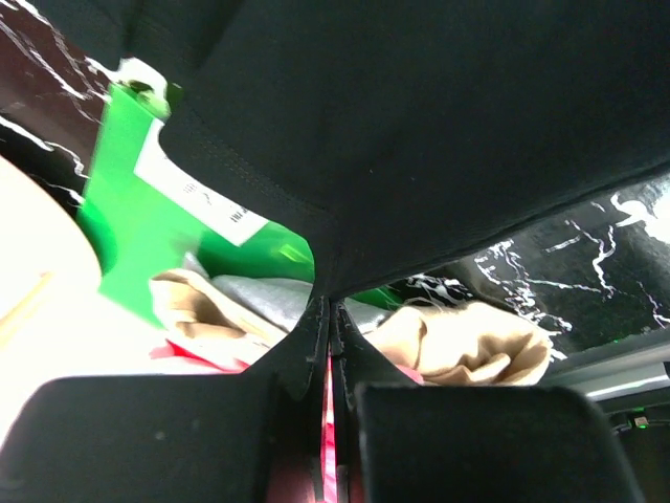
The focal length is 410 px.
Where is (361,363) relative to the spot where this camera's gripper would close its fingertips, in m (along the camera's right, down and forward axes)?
(0.007, 0.003, -0.063)

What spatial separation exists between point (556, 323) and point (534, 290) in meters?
0.031

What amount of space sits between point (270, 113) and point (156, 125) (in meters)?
0.061

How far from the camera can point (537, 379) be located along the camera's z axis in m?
0.230

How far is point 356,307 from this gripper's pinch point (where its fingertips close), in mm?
78

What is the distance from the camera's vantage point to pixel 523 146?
151mm

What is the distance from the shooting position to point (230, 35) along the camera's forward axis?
0.536ft

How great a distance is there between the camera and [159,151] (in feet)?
0.675

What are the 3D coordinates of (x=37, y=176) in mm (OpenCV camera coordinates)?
(-201, -53, 271)

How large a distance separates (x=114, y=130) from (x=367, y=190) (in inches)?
5.31

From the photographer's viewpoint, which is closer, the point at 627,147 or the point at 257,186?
the point at 627,147

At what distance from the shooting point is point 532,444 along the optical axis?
30 mm

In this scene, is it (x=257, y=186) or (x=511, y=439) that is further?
(x=257, y=186)

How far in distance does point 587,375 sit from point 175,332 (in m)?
0.264

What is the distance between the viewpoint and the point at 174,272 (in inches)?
9.85

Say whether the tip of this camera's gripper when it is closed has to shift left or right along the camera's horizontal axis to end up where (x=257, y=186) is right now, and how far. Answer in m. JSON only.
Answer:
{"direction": "left", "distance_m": 0.038}

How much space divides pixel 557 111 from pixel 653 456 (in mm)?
222

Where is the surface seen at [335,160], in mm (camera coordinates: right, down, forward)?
(0, -43, 187)

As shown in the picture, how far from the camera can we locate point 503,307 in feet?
0.783

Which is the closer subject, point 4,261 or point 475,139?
point 475,139

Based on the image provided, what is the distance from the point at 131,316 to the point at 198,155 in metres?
0.247

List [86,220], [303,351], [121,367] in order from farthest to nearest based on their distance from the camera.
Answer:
1. [121,367]
2. [86,220]
3. [303,351]

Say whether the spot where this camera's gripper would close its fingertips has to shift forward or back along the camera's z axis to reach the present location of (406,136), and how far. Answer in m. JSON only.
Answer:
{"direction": "forward", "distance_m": 0.022}

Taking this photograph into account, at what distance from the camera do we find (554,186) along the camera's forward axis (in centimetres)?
14.6

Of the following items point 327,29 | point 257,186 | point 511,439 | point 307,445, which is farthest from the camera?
point 257,186

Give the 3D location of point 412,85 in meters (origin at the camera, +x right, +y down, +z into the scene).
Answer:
(0.029, -0.065, 0.156)

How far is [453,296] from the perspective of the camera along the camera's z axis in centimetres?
24.3
